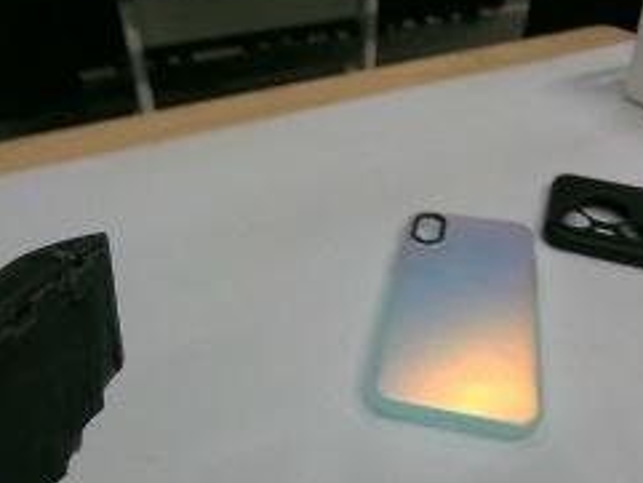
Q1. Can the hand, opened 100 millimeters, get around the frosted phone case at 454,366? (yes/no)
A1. Yes

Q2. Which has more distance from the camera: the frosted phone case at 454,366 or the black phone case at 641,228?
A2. The black phone case

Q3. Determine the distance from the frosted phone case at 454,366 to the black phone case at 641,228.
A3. 16.2 centimeters

